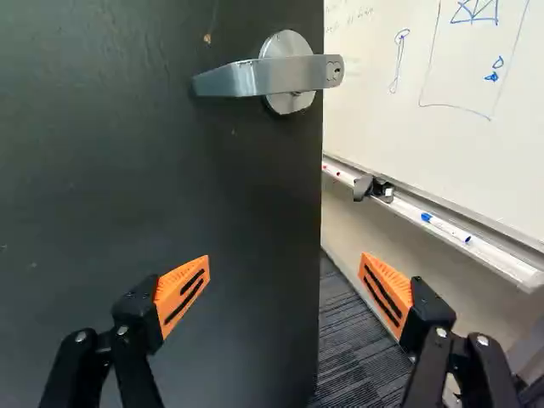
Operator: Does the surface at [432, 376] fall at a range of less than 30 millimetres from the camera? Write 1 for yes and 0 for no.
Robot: 0
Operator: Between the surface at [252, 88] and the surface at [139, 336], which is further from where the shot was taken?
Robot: The surface at [252, 88].
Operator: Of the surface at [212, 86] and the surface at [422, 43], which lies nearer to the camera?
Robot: The surface at [212, 86].
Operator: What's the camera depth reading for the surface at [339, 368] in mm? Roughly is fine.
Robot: 828 millimetres.
